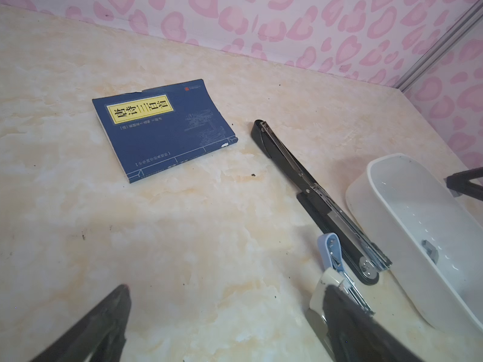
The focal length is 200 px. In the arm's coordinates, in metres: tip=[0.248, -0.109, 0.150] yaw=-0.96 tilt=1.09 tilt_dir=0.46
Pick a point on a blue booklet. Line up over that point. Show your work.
Blue booklet: pixel (164, 126)
Going straight down, the gripper lands at: (183, 316)
Error right in the image ≈ -0.054 m
Error up in the image ≈ 0.231 m
Image right, in the arm's axes = (cos(yaw), sin(yaw)) = (cos(-0.96), sin(-0.96)) = (0.574, -0.819)
Image up, in the arm's axes = (-sin(yaw), cos(yaw)) = (0.819, 0.574)
Move = error right × image right + error up × image up = -0.054 × (0.574, -0.819) + 0.231 × (0.819, 0.574) = (0.158, 0.177) m
Goal = tip + move = (0.248, -0.109) + (0.158, 0.177) = (0.406, 0.068) m
Length of the move = √(0.158² + 0.177²) = 0.237 m
Already lined up (within 0.02 m)? 0.237 ≥ 0.02, so no
